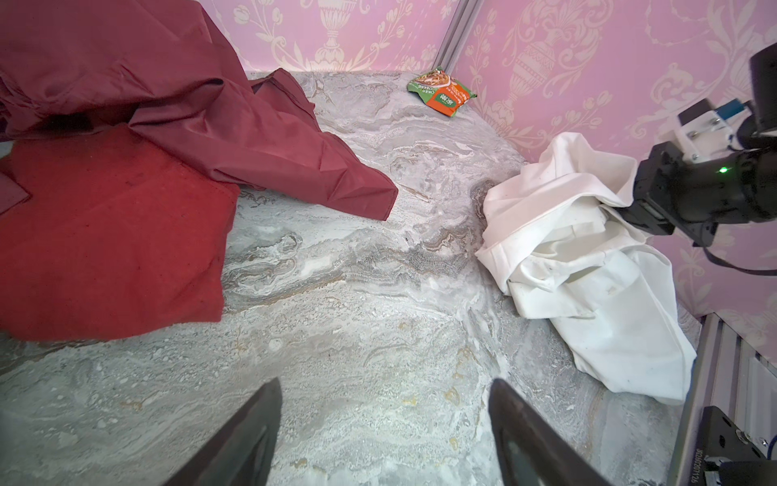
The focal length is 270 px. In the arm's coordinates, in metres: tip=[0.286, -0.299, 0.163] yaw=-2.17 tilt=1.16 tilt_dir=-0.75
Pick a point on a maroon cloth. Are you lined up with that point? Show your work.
Maroon cloth: at (101, 65)
Spot straight below the gripper: (319, 438)
Error right in the image ≈ -0.193 m
Error up in the image ≈ 0.189 m
Image right, in the arm's axes = (cos(yaw), sin(yaw)) = (cos(-2.17), sin(-2.17)) = (-0.564, -0.826)
Image up, in the arm's axes = (-sin(yaw), cos(yaw)) = (0.826, -0.564)
Move = error right × image right + error up × image up = -0.193 × (-0.564, -0.826) + 0.189 × (0.826, -0.564) = (0.265, 0.053) m
Target = tip + move = (0.286, -0.299) + (0.265, 0.053) = (0.551, -0.246) m
Length of the move = √(0.265² + 0.053²) = 0.270 m
Lined up (within 0.02 m)? 0.270 ≥ 0.02, so no
